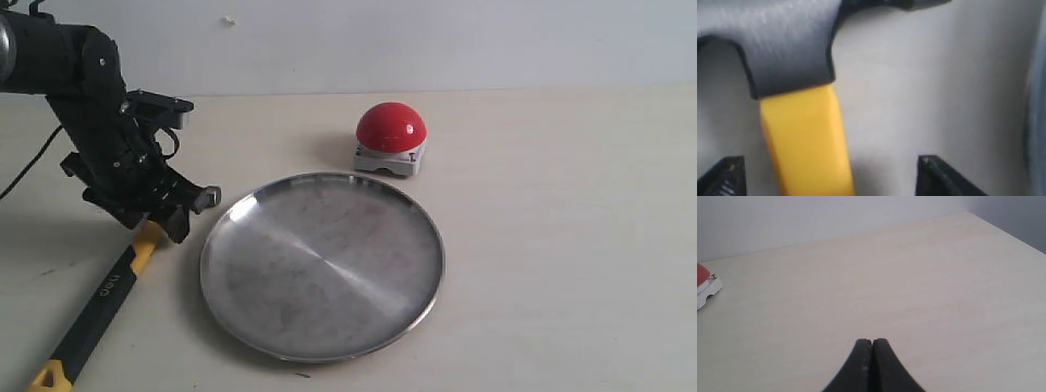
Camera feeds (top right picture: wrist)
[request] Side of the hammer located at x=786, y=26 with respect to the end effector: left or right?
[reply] left
